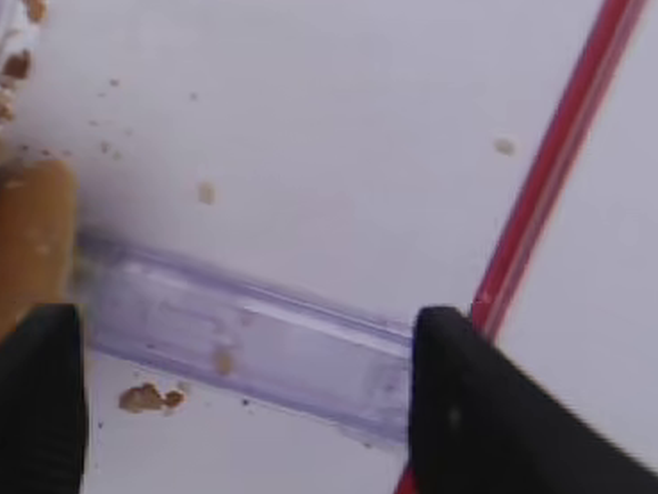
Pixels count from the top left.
How far are the gripper fingertips from the red strip near (500, 295) (cm)? Digits only.

15.5

